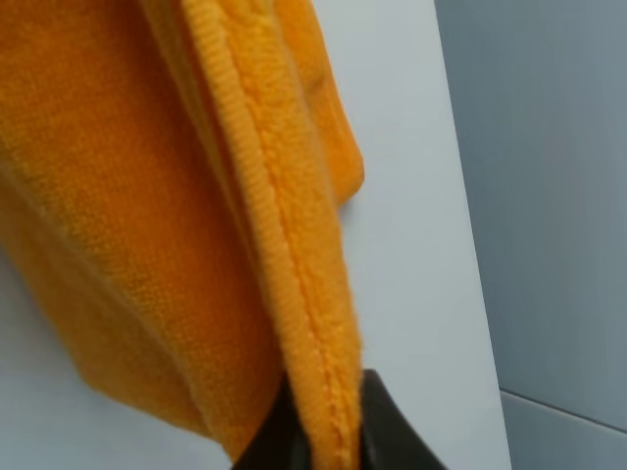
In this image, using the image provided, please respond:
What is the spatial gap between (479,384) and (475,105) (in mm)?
205

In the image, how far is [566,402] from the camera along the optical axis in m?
0.509

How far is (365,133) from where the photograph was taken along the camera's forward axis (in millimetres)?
310

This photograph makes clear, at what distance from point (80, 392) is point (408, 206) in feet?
0.640

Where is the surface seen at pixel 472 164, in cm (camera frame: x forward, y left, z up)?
(46.6, -12.2, 5.6)

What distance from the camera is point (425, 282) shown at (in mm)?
369

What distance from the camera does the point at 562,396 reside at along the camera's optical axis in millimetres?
508

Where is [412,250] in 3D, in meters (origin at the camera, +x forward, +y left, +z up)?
(0.354, -0.057, -0.008)

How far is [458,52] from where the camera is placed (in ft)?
1.433

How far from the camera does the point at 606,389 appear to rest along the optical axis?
0.477 m

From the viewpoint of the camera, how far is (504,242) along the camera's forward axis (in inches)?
18.93

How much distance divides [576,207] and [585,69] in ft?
0.332

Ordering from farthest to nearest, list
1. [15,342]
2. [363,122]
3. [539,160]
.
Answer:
[539,160]
[363,122]
[15,342]

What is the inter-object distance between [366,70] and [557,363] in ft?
1.066

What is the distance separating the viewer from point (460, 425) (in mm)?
433

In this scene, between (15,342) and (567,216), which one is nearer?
(15,342)

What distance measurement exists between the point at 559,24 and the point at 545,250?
0.168m

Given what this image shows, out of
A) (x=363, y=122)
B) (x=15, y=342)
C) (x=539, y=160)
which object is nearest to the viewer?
(x=15, y=342)

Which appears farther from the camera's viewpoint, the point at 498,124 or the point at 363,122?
the point at 498,124

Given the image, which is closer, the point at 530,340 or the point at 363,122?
the point at 363,122

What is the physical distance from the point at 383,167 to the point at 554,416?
1.054 feet

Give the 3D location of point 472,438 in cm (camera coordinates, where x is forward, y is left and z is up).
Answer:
(44.9, -11.7, -15.1)

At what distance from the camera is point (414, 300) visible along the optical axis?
0.367 metres
